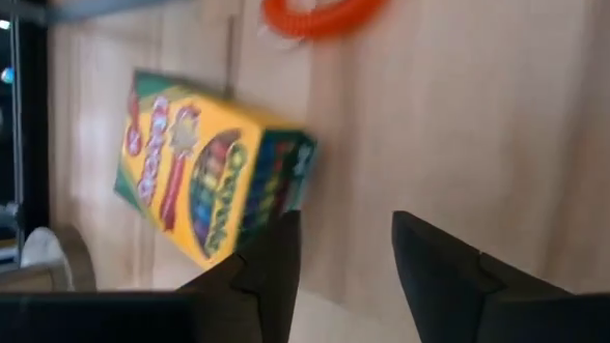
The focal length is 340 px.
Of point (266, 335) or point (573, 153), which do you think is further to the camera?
point (573, 153)

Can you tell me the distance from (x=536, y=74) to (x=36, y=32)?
0.38 meters

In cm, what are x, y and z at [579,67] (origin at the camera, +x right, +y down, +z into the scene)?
(7.7, -2.9, 9.0)

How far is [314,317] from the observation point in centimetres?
14.9

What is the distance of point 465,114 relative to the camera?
0.11 metres

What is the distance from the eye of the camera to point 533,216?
0.10m

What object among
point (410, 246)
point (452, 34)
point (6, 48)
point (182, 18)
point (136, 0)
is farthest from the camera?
point (6, 48)

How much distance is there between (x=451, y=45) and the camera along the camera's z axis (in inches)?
4.31

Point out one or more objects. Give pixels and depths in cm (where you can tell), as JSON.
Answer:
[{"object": "yellow crayon box", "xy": [208, 177], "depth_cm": 14.5}, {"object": "orange rubber-band coil", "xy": [326, 1]}]

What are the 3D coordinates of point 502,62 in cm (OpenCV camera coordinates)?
(6.1, -3.4, 10.1)

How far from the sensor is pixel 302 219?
0.493 feet

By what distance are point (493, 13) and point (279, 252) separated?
0.10 m

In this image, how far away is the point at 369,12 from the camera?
124mm

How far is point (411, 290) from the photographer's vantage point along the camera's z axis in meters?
0.09

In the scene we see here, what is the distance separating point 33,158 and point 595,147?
15.80 inches

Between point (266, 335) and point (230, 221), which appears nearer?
point (266, 335)

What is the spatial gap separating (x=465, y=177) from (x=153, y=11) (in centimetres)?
20.6

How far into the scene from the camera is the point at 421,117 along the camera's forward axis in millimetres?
117
